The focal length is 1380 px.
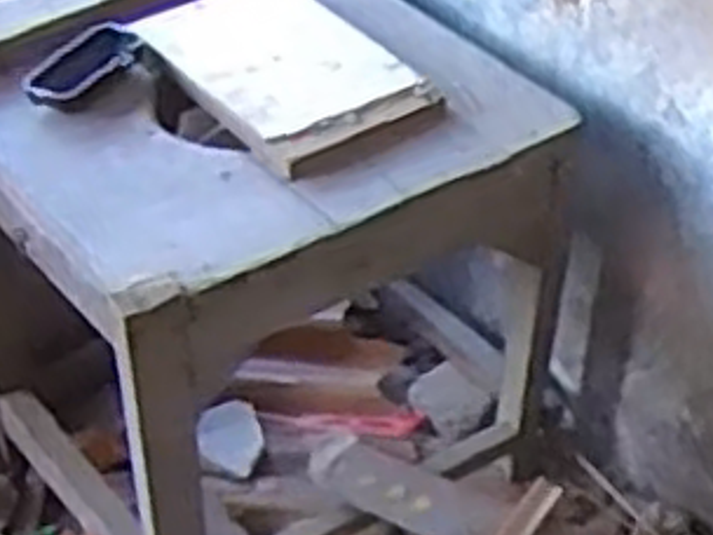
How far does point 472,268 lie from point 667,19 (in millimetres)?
443

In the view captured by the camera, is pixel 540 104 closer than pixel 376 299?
Yes

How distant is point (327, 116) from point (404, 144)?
7.1 centimetres

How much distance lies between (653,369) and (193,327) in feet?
1.575

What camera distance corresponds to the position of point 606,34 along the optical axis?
1133 millimetres

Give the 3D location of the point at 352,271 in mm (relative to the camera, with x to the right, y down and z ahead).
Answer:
(-2, 3, 1029)

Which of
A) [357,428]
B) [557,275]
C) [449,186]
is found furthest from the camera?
[357,428]

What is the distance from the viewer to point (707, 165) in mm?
1100

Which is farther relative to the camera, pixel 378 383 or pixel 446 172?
pixel 378 383

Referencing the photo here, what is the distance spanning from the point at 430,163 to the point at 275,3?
0.250m

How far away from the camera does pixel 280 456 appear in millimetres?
1452

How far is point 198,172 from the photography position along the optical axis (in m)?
1.092

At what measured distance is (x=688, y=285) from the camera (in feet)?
3.884

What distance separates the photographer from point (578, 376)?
4.533 ft

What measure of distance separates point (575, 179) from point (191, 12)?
373mm

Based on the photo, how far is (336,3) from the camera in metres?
1.260

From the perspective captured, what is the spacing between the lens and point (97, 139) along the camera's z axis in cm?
113.5

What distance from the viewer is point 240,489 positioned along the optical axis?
4.495 feet

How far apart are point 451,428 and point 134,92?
0.499 metres

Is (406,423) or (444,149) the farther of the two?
(406,423)

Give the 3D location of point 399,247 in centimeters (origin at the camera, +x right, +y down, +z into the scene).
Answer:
(3.2, -1.4, 102.3)

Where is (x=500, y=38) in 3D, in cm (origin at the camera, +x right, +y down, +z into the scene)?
(12.6, -19.9, 122.1)

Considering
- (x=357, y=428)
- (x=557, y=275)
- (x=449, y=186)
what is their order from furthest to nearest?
1. (x=357, y=428)
2. (x=557, y=275)
3. (x=449, y=186)
